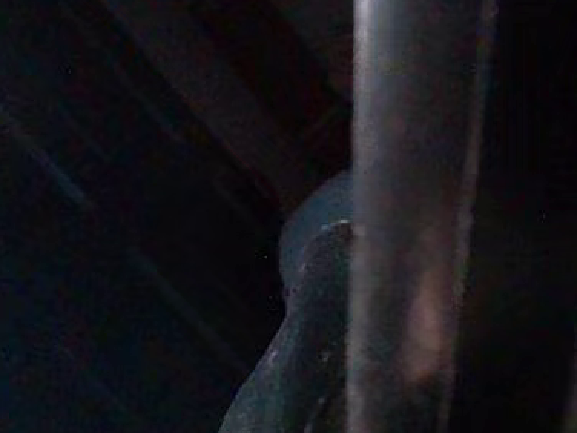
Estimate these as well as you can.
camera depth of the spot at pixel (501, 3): 4.8 cm.
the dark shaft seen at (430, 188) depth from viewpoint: 5.2 cm.
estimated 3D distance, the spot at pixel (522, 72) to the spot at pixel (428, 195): 1.2 cm.
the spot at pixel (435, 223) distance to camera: 5.2 cm.
